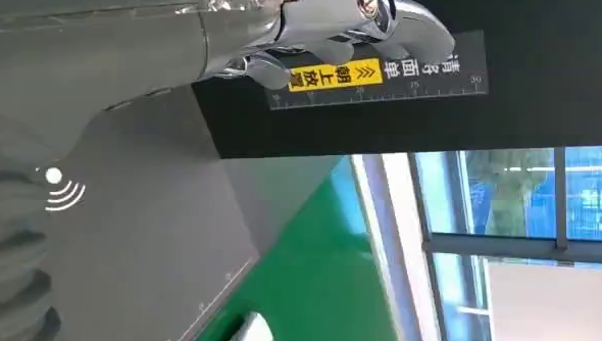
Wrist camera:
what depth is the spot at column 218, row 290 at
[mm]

500

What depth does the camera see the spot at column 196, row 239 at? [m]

0.472

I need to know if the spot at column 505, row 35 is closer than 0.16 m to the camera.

No.

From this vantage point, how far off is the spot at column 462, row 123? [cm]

33.9

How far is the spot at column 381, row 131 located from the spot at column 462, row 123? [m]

0.072

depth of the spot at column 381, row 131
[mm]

379

